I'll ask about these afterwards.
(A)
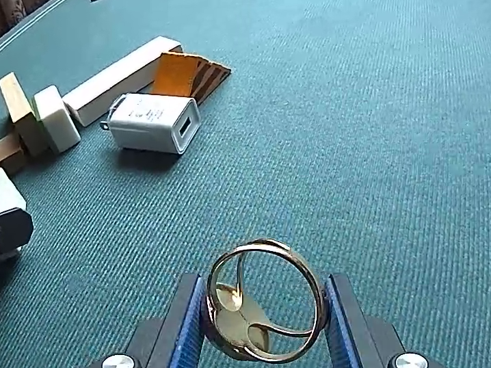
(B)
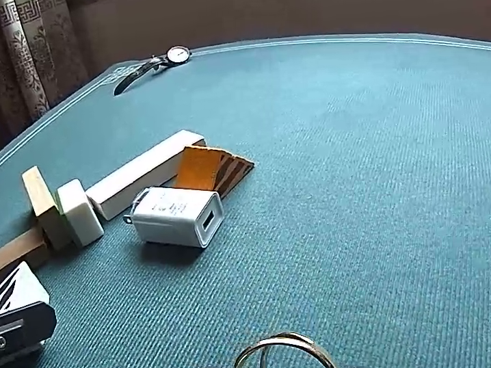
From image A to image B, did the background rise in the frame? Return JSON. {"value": "no"}
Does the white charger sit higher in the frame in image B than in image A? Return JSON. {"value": "no"}
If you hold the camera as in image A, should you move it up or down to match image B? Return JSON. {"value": "up"}
